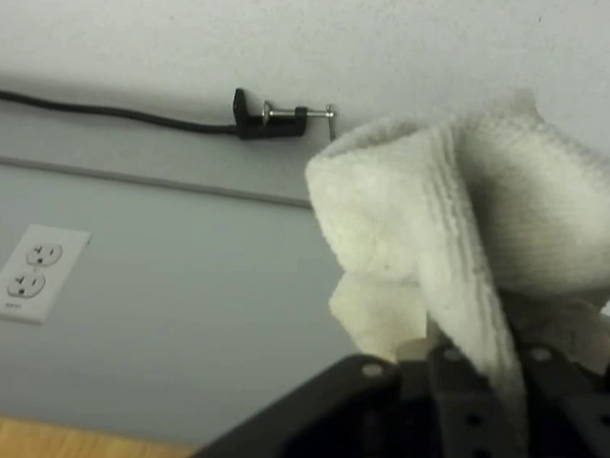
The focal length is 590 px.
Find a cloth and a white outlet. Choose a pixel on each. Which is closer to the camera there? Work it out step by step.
Cloth: pixel (493, 226), depth ≈ 14.4 cm
White outlet: pixel (25, 289), depth ≈ 60.6 cm
Compare the depths: 14.4 < 60.6
Closer to the camera: cloth
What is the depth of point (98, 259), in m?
0.63
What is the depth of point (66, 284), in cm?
61.3
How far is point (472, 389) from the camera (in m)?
0.11
